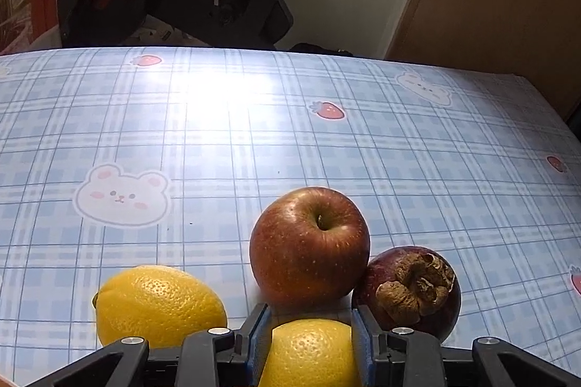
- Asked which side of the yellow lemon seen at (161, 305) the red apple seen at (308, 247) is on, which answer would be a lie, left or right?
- Left
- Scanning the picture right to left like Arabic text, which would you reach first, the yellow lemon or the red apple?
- The red apple
